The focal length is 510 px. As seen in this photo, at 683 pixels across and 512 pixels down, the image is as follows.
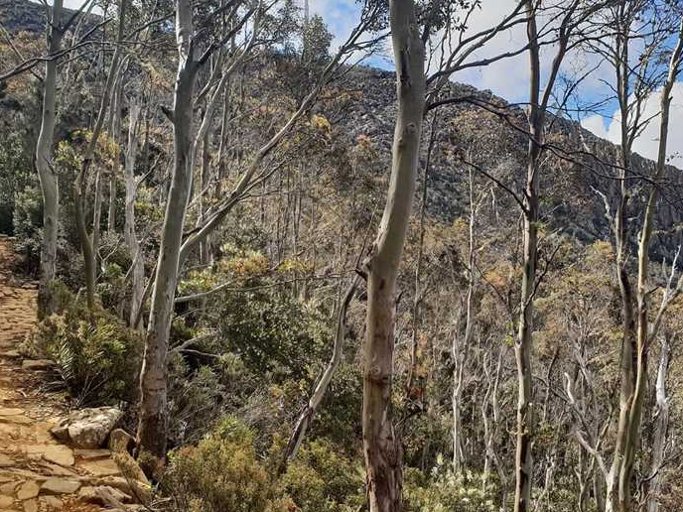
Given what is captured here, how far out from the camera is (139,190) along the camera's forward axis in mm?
10933

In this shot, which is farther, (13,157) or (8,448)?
(13,157)

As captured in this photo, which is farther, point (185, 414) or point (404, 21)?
point (185, 414)

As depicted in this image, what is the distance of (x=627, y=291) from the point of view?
16.0ft

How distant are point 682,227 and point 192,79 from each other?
479 cm

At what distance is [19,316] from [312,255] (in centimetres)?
1044

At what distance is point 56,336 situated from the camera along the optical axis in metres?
5.78

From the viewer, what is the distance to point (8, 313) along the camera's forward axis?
8.12 m

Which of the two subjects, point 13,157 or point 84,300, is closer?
point 84,300

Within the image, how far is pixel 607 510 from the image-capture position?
16.2 ft

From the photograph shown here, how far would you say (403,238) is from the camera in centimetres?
264

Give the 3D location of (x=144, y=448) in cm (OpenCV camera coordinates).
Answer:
(-170, 166, 442)

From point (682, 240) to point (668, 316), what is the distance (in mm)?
7019

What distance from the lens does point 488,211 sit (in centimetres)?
1481

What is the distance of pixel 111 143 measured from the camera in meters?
9.02

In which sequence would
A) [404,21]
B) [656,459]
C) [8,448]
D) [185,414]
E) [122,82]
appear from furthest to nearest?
[122,82], [656,459], [185,414], [8,448], [404,21]

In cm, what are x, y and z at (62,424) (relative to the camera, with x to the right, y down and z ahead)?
(-250, 151, 459)

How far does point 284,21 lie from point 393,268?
9253 mm

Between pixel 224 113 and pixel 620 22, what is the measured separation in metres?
9.00

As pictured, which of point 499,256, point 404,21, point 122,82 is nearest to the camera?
point 404,21

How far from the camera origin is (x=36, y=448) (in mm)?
4158

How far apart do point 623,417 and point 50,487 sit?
491 centimetres

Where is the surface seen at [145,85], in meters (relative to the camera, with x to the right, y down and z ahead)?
(-4.91, -4.27, 12.68)
